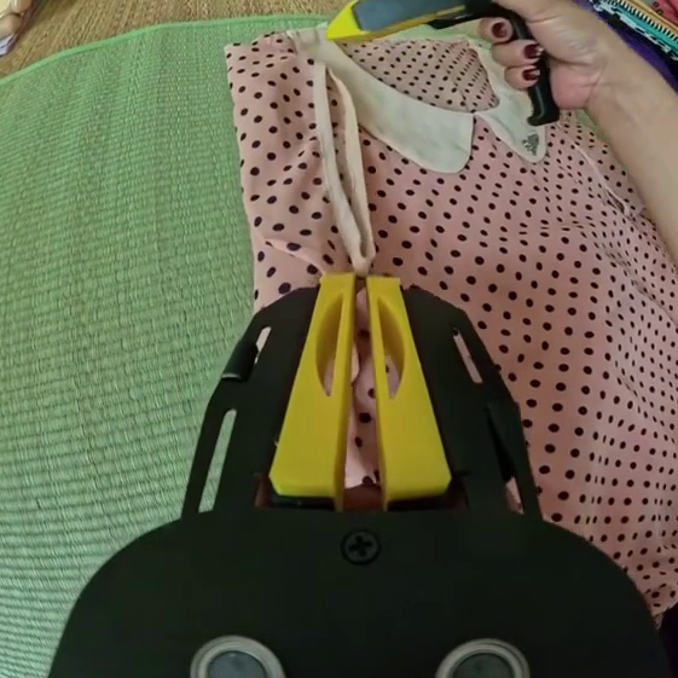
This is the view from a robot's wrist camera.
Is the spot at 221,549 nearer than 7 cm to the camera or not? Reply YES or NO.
YES
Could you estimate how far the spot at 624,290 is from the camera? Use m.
I'd say 0.223 m.
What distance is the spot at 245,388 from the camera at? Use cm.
Depth: 8.4 cm.
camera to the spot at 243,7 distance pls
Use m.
I'd say 0.264 m.
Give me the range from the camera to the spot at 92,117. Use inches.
Close to 8.0 in.
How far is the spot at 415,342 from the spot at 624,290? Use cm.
approx 25.6 cm
